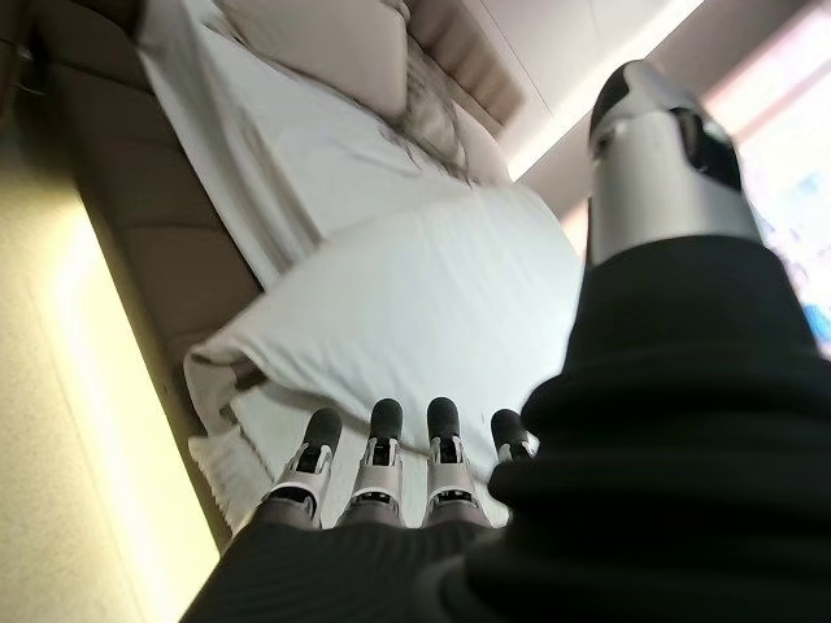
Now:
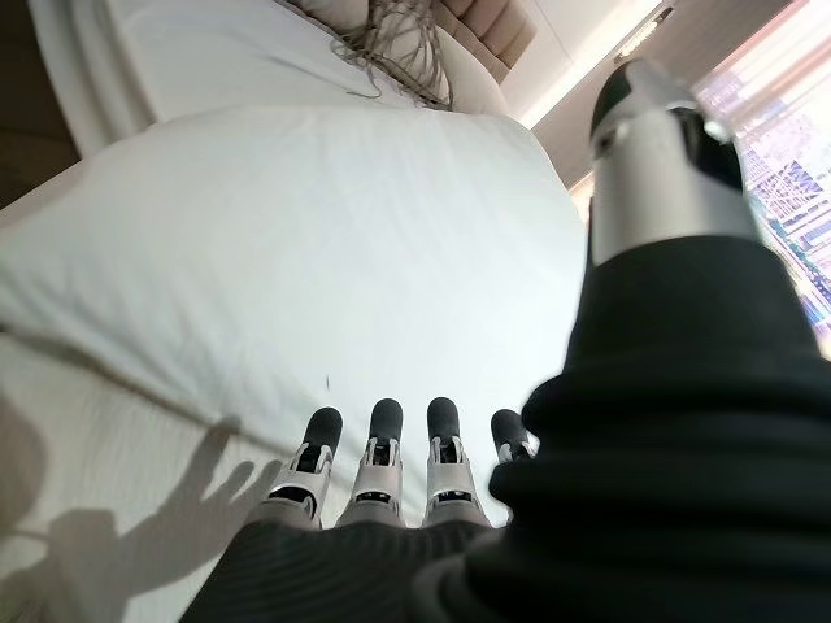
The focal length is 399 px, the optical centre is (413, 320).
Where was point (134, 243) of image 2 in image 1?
[356, 327]
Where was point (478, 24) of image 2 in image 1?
[484, 96]
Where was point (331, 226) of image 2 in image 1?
[455, 305]
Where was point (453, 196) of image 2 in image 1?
[508, 267]
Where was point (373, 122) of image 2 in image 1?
[450, 214]
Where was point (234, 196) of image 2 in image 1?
[400, 290]
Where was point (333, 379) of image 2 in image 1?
[484, 412]
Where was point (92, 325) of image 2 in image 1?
[341, 382]
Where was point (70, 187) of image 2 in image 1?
[304, 289]
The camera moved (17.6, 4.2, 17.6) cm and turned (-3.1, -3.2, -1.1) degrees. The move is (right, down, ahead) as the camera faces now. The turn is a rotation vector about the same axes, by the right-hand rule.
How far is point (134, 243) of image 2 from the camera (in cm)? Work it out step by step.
Match in image 1: (356, 327)
Lens distortion: small
Corrected for the turn = (356, 327) rotated by (3.1, 3.2, 1.1) degrees = (379, 305)
Parallax in x = 379 - 134 = 245 px
Pixels from centre = 379 - 413 = -34 px
Depth = (focal length × move right - pixels from centre × move ahead) / parallax = (399 × 17.6 - (-34) × 17.6) / 245 = (7022.4 - (-598.4)) / 245 = 7620.8 / 245 = 31.1 cm
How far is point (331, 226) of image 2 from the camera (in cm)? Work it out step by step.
Match in image 1: (455, 305)
Lens distortion: small
Corrected for the turn = (455, 305) rotated by (3.1, 3.2, 1.1) degrees = (478, 284)
Parallax in x = 478 - 331 = 147 px
Pixels from centre = 478 - 413 = 65 px
Depth = (focal length × move right - pixels from centre × move ahead) / parallax = (399 × 17.6 - 65 × 17.6) / 147 = (7022.4 - 1144) / 147 = 5878.4 / 147 = 40.0 cm
